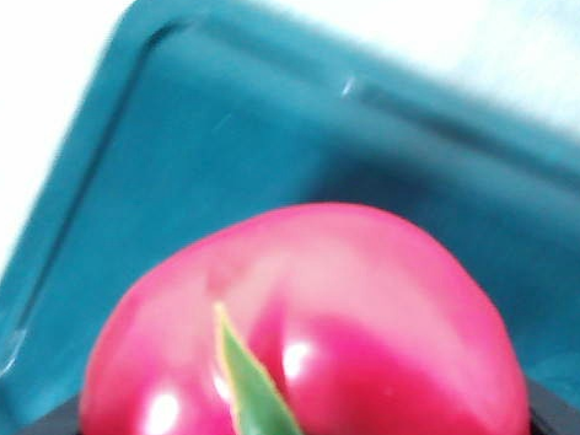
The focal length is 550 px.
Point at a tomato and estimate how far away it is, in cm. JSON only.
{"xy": [382, 348], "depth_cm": 6.9}
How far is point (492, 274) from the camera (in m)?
0.160
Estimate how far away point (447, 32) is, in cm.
16.8
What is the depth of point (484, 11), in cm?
16.7
